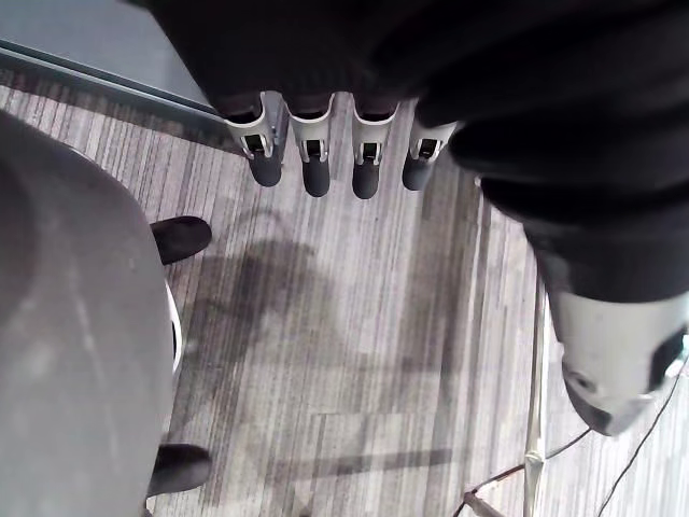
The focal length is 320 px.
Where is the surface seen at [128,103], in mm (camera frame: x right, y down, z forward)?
(-339, -246, 492)

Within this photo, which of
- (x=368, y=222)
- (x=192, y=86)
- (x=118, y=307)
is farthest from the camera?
(x=368, y=222)

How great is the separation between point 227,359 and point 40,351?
18.88 inches

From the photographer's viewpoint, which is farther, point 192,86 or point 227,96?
point 192,86

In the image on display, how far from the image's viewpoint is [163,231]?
477 millimetres

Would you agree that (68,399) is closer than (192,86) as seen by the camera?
Yes

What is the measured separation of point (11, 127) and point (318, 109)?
0.13 m

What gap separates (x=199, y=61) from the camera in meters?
0.07

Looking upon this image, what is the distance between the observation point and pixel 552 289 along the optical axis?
8.8 centimetres

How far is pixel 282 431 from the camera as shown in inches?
23.49

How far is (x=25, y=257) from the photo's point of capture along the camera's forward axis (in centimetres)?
11.4

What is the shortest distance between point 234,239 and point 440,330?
0.48 meters

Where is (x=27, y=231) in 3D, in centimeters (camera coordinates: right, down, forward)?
(-11.8, -1.4, 11.7)

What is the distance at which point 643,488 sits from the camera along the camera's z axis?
43.20 inches

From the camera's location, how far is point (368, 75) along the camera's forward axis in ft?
0.23

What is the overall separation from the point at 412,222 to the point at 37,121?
65.1 cm

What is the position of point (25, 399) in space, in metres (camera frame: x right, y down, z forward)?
(-0.111, 0.044, 0.109)

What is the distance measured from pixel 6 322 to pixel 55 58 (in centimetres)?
43.2

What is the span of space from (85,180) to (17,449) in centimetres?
11.0

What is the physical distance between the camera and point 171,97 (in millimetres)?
411

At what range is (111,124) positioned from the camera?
0.50 m

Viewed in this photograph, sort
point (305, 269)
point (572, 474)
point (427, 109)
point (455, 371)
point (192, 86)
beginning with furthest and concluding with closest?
1. point (572, 474)
2. point (455, 371)
3. point (305, 269)
4. point (192, 86)
5. point (427, 109)

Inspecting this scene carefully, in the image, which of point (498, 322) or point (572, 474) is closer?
point (498, 322)
